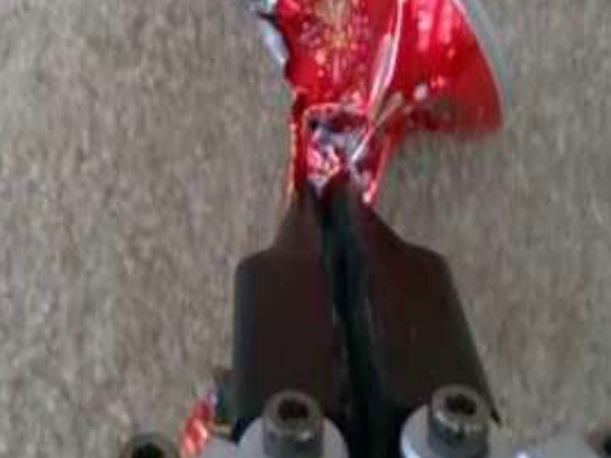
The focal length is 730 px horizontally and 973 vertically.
Euclidean the surface at (x=294, y=319)–the crumpled red wrapper @ (x=358, y=29): 0.049 metres.
front-most of the surface at (x=484, y=330), the surface at (x=330, y=404): The surface at (x=330, y=404).
the crumpled red wrapper @ (x=358, y=29) camera distance: 0.136 metres.
